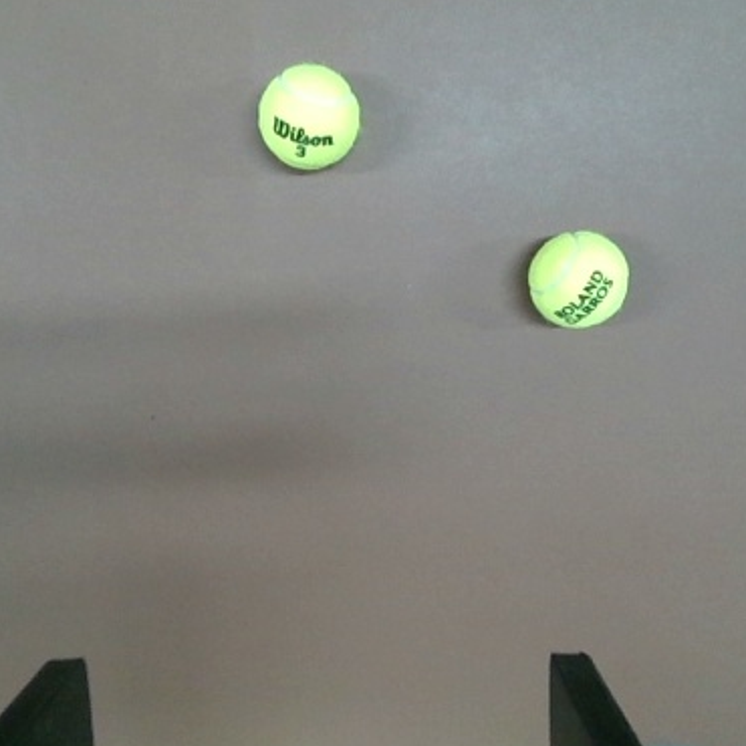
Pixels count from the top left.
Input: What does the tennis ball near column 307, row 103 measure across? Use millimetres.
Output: Best guess: 65 mm.
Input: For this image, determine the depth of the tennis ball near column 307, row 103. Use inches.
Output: That's 19.8 in.
